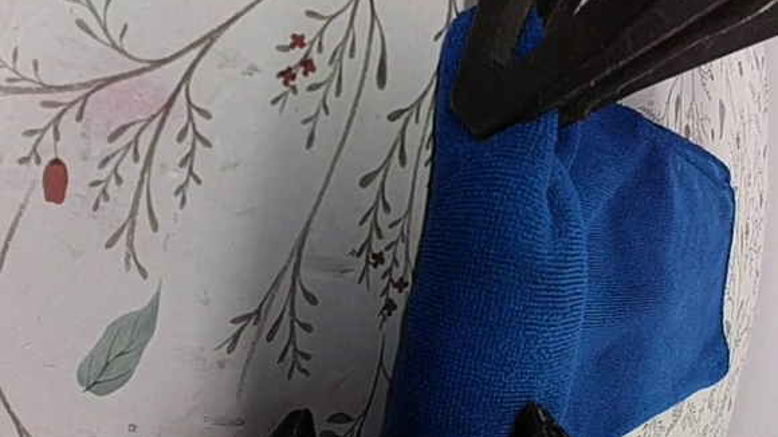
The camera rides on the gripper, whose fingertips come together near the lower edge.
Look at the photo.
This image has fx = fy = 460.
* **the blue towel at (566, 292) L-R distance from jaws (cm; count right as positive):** 3.2
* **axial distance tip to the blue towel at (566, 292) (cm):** 1.2
